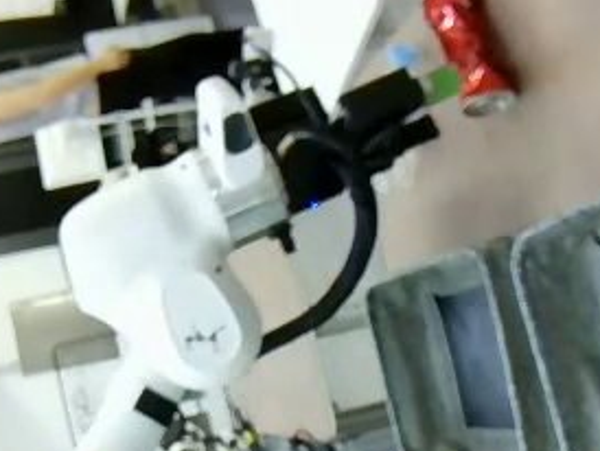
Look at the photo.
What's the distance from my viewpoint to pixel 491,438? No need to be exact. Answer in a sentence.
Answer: The depth is 83 cm.
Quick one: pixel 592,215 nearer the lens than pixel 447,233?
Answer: Yes
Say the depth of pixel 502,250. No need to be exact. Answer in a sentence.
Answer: The camera is 67 cm from pixel 502,250.
